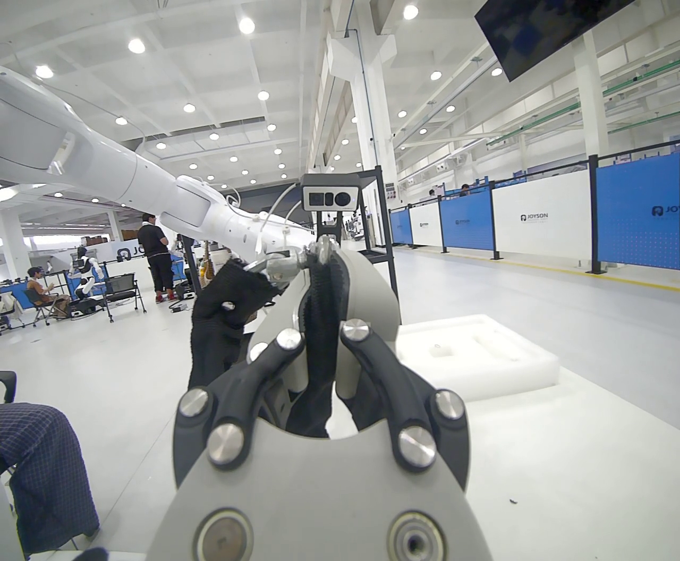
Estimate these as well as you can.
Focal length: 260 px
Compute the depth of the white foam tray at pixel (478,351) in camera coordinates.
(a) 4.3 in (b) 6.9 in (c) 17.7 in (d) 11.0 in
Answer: c
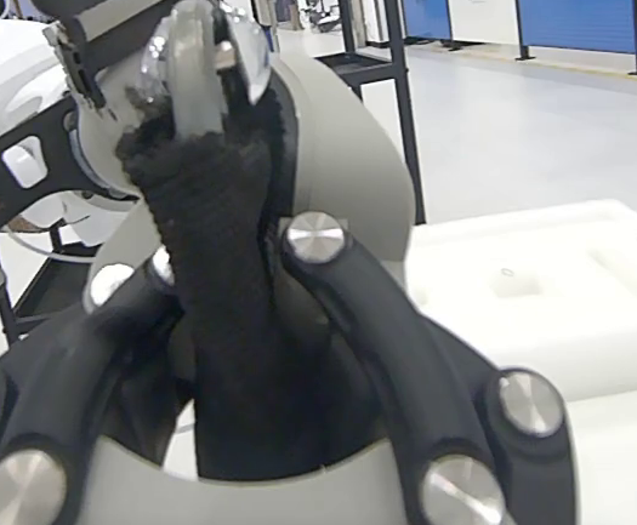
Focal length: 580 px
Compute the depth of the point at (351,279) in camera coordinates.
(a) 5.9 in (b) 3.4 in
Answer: b
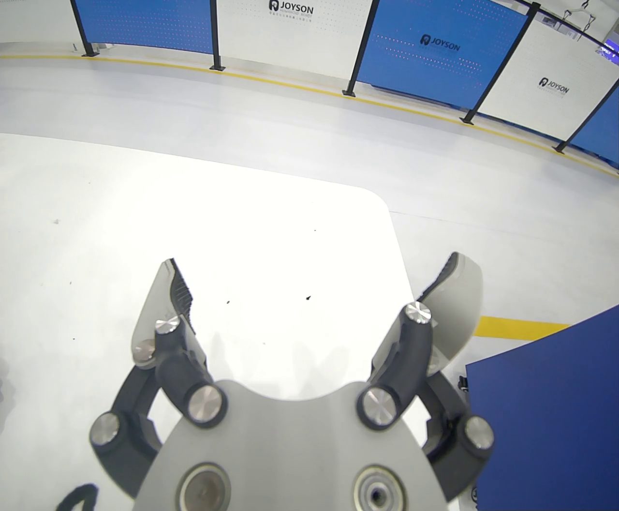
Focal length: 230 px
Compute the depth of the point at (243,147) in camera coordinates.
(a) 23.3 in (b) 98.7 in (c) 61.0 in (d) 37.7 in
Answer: c
